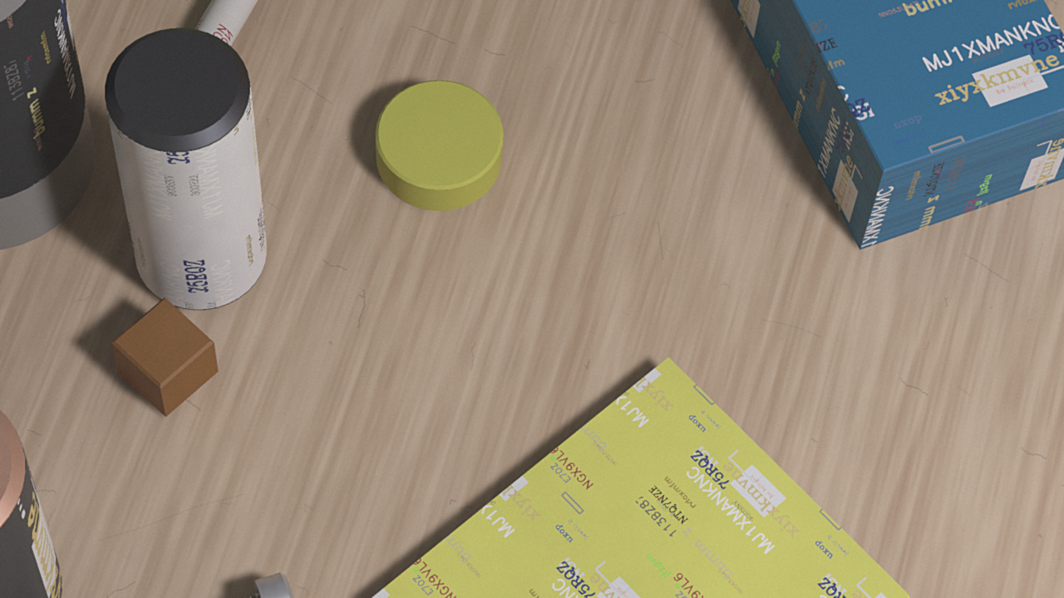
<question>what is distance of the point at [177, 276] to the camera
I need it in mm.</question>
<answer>1082</answer>
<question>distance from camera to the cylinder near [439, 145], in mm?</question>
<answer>1127</answer>
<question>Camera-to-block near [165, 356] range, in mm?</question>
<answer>1069</answer>
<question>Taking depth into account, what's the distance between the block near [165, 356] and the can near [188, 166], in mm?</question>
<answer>97</answer>
